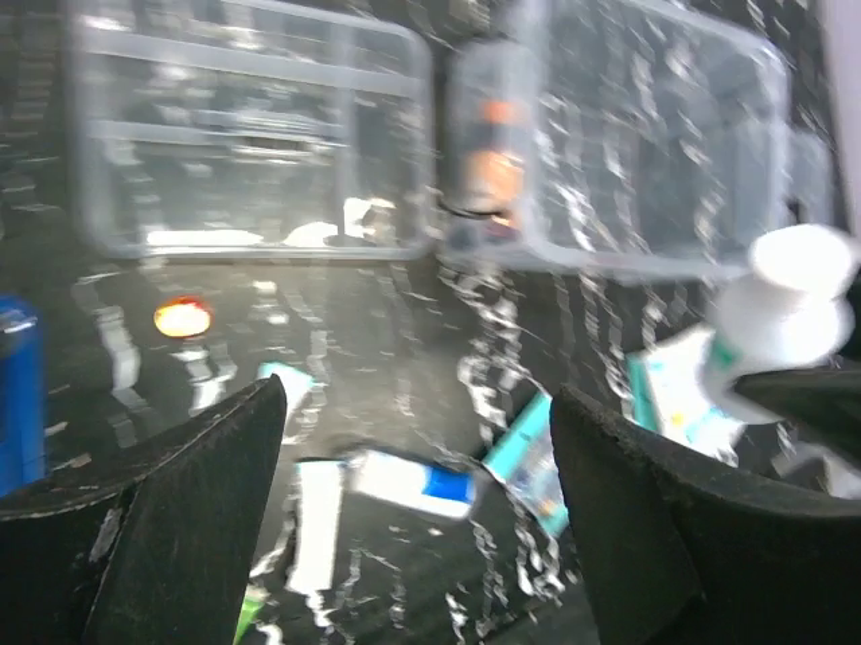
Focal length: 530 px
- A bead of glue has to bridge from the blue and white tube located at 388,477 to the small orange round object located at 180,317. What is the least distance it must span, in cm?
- 12.2 centimetres
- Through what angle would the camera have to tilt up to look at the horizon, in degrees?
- 65 deg
